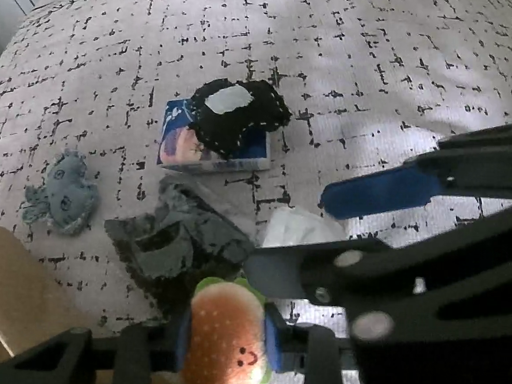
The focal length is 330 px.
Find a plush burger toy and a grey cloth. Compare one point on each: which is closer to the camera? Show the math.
Plush burger toy: pixel (226, 343), depth ≈ 12.8 cm
Grey cloth: pixel (175, 238), depth ≈ 17.4 cm
Depths: 12.8 < 17.4
Answer: plush burger toy
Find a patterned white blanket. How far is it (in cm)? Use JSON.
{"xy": [365, 47], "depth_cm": 21.6}
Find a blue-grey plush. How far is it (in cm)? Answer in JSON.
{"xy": [64, 193], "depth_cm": 21.4}
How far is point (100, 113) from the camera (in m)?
0.253
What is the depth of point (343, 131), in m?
0.196
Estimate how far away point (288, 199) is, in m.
0.193
